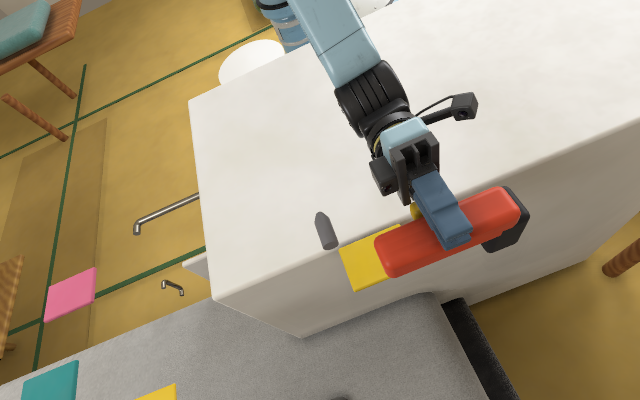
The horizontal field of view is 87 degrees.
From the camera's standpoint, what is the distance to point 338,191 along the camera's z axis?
0.569 m

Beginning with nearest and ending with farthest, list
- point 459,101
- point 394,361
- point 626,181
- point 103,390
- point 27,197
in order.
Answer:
1. point 459,101
2. point 626,181
3. point 394,361
4. point 103,390
5. point 27,197

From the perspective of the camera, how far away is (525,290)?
121.7cm

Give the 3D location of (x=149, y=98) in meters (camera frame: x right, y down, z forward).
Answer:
(-1.278, -0.761, 2.531)

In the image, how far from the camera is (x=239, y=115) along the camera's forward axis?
739 millimetres

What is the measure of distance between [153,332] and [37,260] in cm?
151.7

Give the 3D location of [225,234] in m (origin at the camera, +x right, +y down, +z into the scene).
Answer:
(-0.166, 0.060, 0.592)

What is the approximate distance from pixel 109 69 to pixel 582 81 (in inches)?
134.63

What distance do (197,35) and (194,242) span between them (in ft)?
6.323

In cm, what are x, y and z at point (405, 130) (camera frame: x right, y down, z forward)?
(9.3, -7.5, 36.6)

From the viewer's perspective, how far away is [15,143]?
2770mm

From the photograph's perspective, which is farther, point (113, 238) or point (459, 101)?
point (113, 238)

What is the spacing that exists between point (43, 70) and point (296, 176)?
10.077ft

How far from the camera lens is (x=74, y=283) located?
0.624 meters

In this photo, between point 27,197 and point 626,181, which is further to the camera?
point 27,197

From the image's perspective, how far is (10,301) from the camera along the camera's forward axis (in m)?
1.466

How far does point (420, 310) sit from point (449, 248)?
0.567 meters

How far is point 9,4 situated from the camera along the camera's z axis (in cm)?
405.8

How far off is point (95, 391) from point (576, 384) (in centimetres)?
145.6

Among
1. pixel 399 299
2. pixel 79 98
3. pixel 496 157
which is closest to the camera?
pixel 496 157

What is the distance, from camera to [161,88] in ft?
8.373

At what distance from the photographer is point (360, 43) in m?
0.430

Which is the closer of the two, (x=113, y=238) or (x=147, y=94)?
(x=113, y=238)
